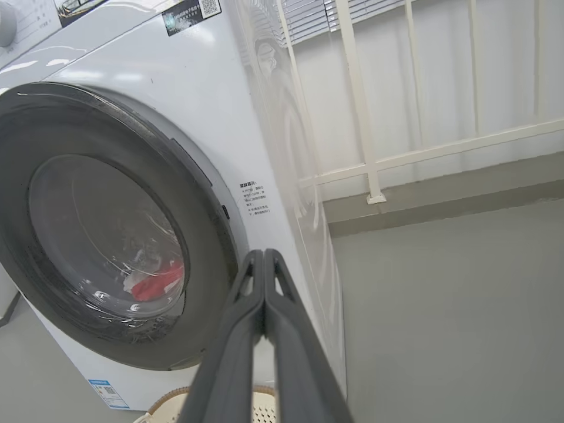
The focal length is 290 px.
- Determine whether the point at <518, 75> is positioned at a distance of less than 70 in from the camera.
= yes
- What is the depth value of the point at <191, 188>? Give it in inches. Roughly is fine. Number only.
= 13
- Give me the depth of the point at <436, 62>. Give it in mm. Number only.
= 1216
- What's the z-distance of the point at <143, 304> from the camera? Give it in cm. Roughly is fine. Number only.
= 52
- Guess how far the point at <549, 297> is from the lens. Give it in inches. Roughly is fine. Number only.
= 27
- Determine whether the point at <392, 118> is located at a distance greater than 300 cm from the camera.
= no
